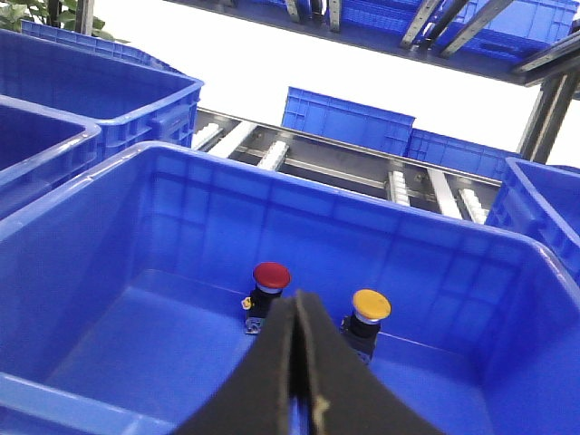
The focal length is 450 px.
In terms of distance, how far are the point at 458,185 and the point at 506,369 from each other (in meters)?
0.753

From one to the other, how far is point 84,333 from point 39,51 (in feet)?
1.823

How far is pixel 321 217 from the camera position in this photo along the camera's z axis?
0.470 m

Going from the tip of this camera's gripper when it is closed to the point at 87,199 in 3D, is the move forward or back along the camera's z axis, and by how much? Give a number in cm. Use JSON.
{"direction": "forward", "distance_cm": 25.9}

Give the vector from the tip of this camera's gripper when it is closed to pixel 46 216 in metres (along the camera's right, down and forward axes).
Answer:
(-0.179, -0.025, 0.214)

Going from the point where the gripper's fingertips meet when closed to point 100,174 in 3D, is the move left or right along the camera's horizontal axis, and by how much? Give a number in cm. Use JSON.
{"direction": "left", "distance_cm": 16.5}

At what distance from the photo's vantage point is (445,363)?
495 millimetres

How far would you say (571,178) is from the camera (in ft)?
2.428

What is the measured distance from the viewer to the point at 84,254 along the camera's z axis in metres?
0.390

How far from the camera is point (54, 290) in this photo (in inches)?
14.08

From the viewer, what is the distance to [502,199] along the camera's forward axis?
27.67 inches

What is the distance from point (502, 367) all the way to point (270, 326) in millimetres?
431

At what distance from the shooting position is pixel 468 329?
49.6cm

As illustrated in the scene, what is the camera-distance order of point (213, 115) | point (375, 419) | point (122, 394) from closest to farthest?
point (375, 419) → point (122, 394) → point (213, 115)

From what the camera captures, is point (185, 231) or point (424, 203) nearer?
point (185, 231)

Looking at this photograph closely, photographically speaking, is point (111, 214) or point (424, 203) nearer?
point (111, 214)

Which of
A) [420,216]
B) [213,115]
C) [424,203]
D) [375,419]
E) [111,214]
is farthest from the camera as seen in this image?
[213,115]

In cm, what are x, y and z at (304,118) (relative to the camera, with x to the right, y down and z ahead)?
(6.1, -30.8, 154.4)

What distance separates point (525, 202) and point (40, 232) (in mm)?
589

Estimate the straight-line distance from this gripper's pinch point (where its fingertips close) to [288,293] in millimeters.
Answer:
406

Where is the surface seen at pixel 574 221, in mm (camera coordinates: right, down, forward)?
(484, 24, 760)

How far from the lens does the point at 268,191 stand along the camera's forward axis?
0.468m

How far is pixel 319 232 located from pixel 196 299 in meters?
0.160

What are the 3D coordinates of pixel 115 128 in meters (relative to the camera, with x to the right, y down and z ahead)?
(-0.198, -0.091, 0.517)

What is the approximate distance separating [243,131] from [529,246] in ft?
2.445

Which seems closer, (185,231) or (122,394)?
(122,394)

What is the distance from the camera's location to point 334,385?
7.4cm
